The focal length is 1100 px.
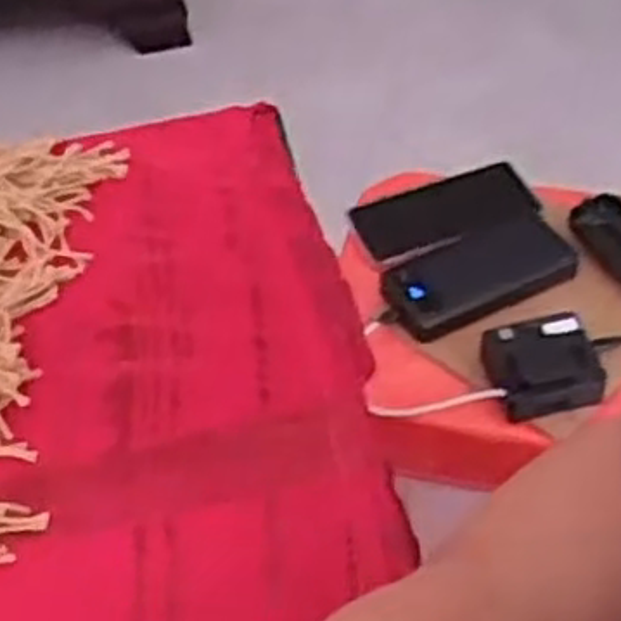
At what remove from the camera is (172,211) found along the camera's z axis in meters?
0.55

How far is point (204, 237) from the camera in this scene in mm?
538

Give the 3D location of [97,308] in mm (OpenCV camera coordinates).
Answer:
(-100, -1, 515)

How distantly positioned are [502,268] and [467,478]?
0.584 ft

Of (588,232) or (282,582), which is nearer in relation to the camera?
(282,582)

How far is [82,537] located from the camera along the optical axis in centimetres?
43.7

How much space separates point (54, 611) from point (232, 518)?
0.08m

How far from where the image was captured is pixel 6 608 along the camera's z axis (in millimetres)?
420

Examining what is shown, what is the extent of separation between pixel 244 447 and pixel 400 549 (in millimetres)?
75

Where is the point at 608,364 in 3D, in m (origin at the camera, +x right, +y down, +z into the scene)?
(0.232, 0.042, 0.895)

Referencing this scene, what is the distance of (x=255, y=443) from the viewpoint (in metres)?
0.46

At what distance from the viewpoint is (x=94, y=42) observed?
195.0cm

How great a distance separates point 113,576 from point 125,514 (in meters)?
0.03

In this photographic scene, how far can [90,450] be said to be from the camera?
18.31 inches

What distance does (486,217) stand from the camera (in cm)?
98.9

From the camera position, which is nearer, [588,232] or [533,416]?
[533,416]

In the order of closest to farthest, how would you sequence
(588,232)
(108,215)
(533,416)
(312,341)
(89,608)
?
(89,608)
(312,341)
(108,215)
(533,416)
(588,232)

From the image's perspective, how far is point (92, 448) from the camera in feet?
1.53

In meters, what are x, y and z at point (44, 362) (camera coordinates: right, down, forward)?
(-0.121, 0.024, 0.495)

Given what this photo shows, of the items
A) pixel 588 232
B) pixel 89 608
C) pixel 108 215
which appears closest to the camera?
pixel 89 608

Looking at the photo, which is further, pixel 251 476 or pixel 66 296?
pixel 66 296

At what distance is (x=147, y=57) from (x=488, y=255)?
120.4 cm

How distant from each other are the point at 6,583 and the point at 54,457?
60 mm
